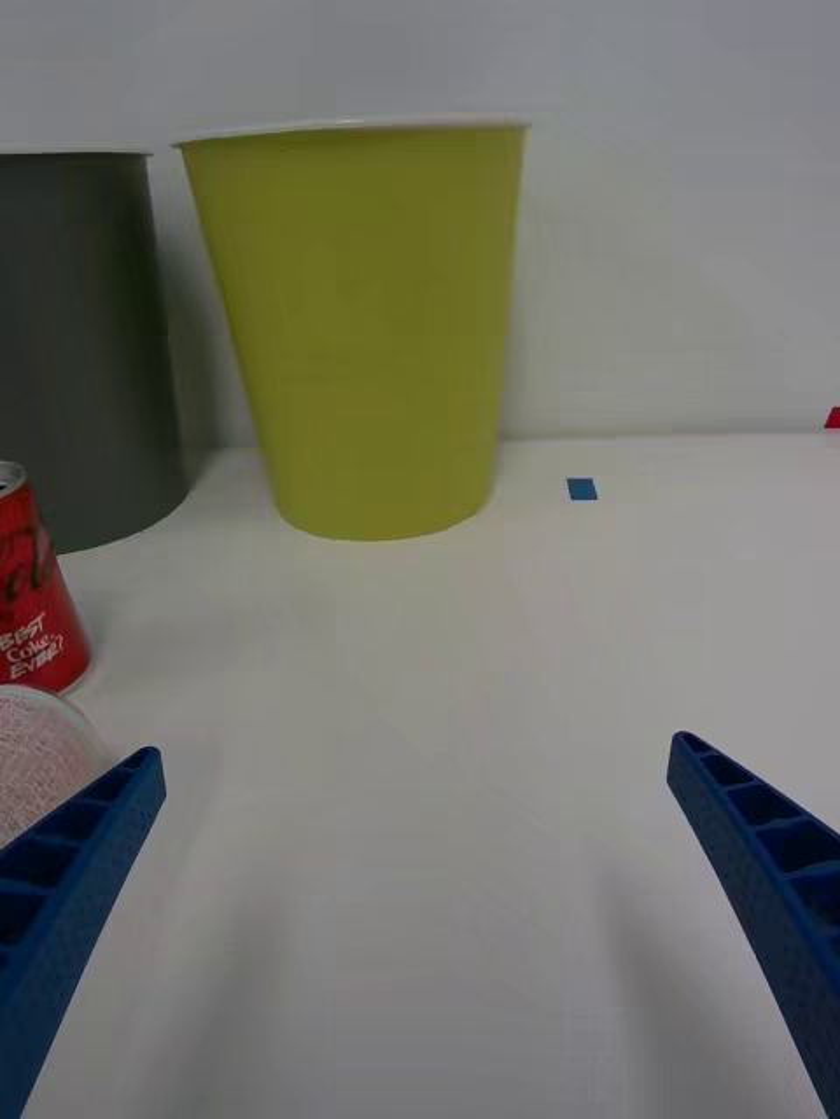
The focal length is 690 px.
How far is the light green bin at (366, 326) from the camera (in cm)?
38.0
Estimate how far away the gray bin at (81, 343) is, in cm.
39.9
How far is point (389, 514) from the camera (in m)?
0.435
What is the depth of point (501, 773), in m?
0.272
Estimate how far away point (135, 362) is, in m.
0.436
